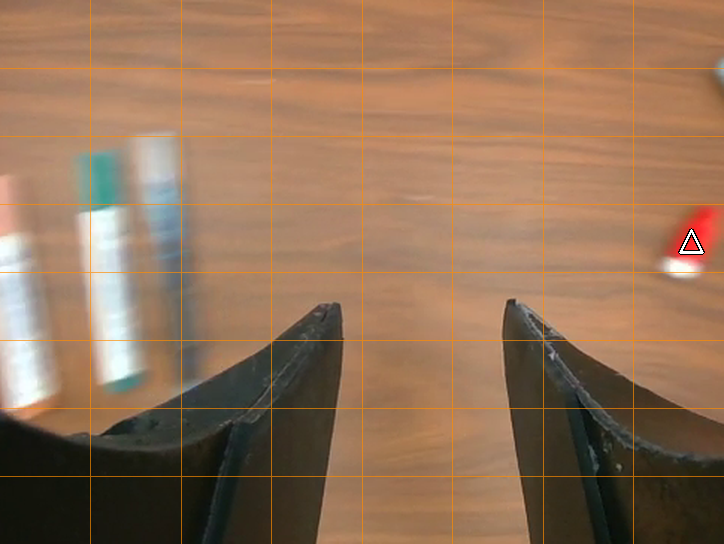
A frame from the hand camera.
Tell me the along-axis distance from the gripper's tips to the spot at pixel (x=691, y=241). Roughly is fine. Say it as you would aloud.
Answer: Twelve centimetres.
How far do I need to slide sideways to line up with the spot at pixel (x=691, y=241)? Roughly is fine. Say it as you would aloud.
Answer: Right fourteen centimetres.
